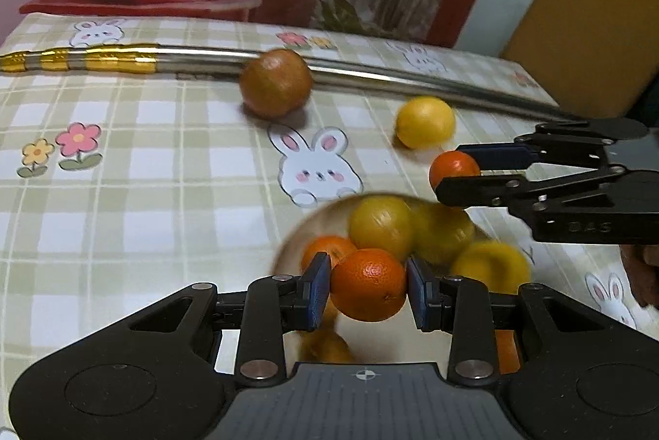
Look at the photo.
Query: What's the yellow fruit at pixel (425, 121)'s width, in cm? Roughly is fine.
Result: The width of the yellow fruit at pixel (425, 121) is 6 centimeters.
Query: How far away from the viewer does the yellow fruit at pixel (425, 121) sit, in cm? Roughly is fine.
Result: From where the picture was taken, the yellow fruit at pixel (425, 121) is about 34 centimeters away.
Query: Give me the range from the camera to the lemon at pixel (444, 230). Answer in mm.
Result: The lemon at pixel (444, 230) is at a depth of 247 millimeters.
